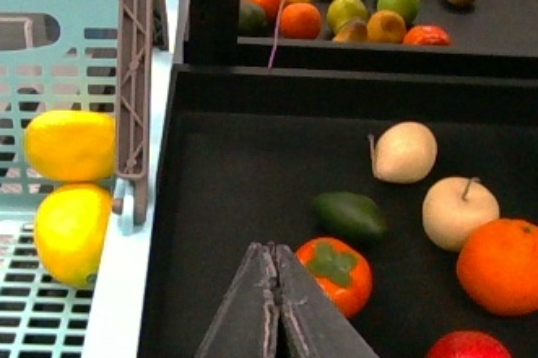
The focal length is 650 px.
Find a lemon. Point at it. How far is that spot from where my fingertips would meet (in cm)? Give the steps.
Where the fingertips would meet: at (263, 265), depth ~ 10.2 cm
Lemon: at (72, 215), depth ~ 44.1 cm
Ahead = object depth - fingertip depth = 44.1 - 10.2 = 33.9 cm
Right of the fingertips ~ -10.0 cm
Down from the fingertips ~ 3.7 cm
Straight-line distance = sqrt(ahead**2 + right**2 + down**2) = sqrt(33.9**2 + (-10.0)**2 + 3.7**2) = 35.5 cm
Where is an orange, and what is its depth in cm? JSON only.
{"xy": [509, 272], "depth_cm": 62.6}
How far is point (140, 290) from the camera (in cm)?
22.9
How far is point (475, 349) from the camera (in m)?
0.540
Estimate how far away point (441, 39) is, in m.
1.132
